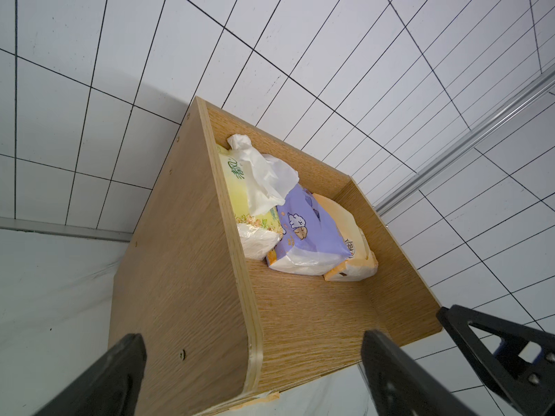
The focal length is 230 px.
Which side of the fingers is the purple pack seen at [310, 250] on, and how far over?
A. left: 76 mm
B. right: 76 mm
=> B
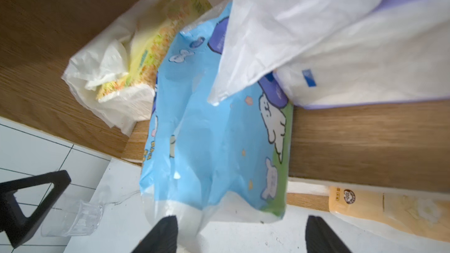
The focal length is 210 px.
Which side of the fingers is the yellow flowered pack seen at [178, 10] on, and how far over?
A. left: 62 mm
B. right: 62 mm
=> A
